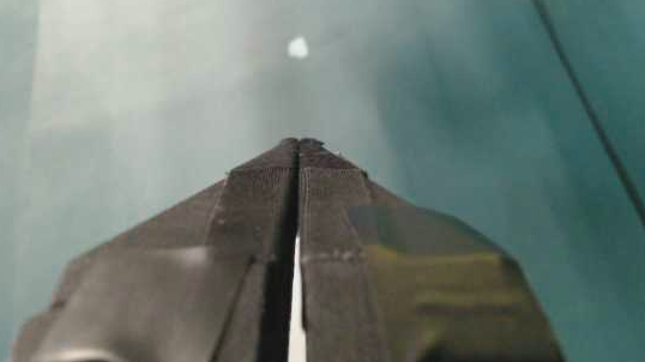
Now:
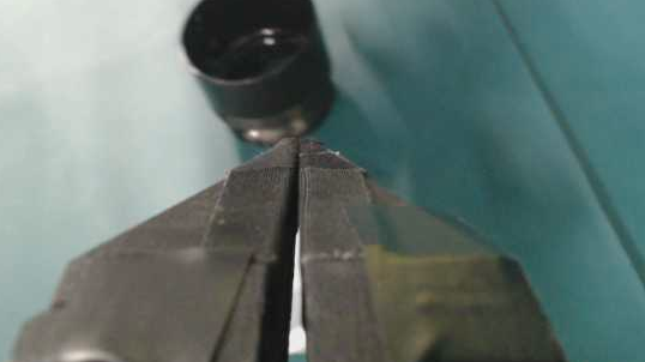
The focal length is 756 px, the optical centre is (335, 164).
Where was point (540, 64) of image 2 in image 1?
[610, 130]
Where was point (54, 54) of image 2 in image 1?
[123, 88]
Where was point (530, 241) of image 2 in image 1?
[595, 312]
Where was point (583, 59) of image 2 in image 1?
out of view
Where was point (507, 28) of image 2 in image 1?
[578, 91]
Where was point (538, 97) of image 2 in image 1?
[608, 165]
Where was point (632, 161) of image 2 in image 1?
out of view
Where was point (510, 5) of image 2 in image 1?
[581, 68]
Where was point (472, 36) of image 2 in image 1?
[542, 98]
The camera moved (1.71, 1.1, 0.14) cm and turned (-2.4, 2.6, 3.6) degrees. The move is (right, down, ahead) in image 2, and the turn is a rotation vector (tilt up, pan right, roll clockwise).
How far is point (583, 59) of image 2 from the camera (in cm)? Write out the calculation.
In image 1: out of view, so can't triangulate
Depth ≈ 41.0 cm
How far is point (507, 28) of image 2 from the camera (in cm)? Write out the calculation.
In image 1: (578, 91)
Lens distortion: small
Without the rotation = (578, 91) rotated by (2.4, -2.6, -3.6) degrees = (536, 46)
Parallax in x = 536 - 507 = 29 px
Pixels from centre = 536 - 335 = 201 px
Depth = (focal length × move right - pixels from centre × move ahead) / parallax = (756 × 1.71 - 201 × 0.14) / 29 = (1292.76 - 28.14) / 29 = 1264.62 / 29 = 43.6 cm
